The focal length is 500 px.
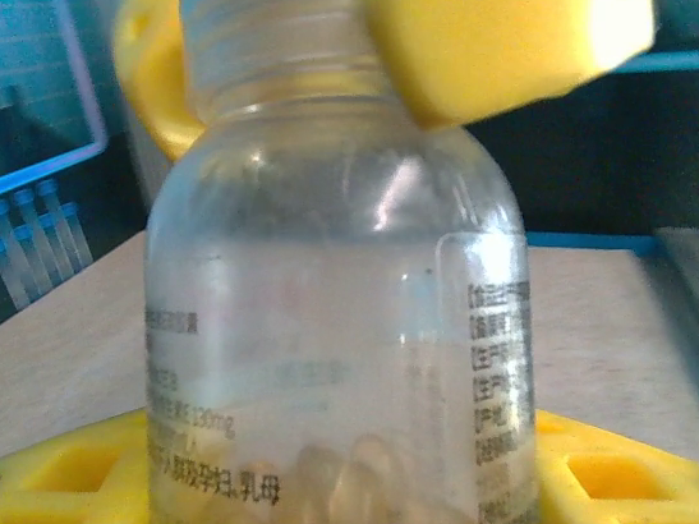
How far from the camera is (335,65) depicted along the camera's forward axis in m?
0.054

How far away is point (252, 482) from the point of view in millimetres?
51

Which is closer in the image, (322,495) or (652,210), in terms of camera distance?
(322,495)

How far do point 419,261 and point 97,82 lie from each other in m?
0.774

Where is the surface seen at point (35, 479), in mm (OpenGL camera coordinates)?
(-41, -28, -64)

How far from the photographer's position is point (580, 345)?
1.479 ft

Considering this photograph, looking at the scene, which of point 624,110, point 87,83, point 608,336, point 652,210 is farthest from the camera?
point 87,83

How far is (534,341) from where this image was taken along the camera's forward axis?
1.509ft

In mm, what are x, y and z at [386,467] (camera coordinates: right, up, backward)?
(4, -21, -51)

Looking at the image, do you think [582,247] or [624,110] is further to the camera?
[582,247]

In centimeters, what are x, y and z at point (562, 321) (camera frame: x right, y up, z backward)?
(20.6, -5.7, -48.4)

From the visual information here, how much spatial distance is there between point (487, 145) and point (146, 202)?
1.767 ft

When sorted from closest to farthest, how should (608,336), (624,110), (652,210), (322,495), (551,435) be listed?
(322,495)
(551,435)
(608,336)
(624,110)
(652,210)

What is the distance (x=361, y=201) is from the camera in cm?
5.3

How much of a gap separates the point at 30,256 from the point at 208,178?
671 mm

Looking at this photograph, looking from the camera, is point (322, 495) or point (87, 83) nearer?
point (322, 495)

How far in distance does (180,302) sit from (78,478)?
37mm

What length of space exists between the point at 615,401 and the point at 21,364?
550 millimetres

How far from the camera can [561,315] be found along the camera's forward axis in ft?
1.617

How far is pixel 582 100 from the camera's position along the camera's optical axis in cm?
58.9

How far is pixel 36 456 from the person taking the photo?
0.068m

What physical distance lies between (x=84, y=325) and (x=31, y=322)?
0.074m

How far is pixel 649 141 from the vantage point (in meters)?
0.588
